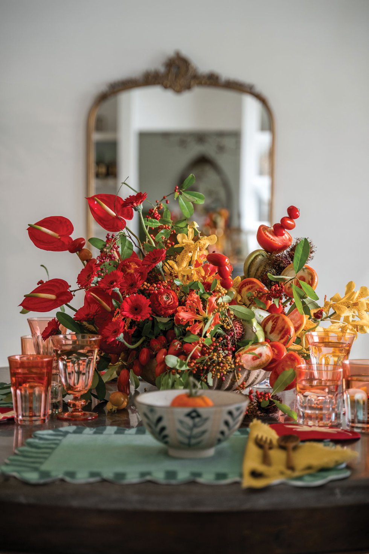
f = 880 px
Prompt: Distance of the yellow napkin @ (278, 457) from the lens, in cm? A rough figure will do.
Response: The depth of the yellow napkin @ (278, 457) is 119 centimetres.

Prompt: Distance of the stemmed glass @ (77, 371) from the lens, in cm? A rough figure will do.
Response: The depth of the stemmed glass @ (77, 371) is 144 centimetres.

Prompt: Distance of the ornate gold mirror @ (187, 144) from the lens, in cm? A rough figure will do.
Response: The depth of the ornate gold mirror @ (187, 144) is 357 centimetres.

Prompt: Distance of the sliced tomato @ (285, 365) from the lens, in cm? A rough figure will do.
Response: The depth of the sliced tomato @ (285, 365) is 147 centimetres.

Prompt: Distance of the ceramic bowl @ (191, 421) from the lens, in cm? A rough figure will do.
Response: The depth of the ceramic bowl @ (191, 421) is 116 centimetres.

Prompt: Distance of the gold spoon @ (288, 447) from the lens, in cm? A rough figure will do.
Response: The depth of the gold spoon @ (288, 447) is 119 centimetres.

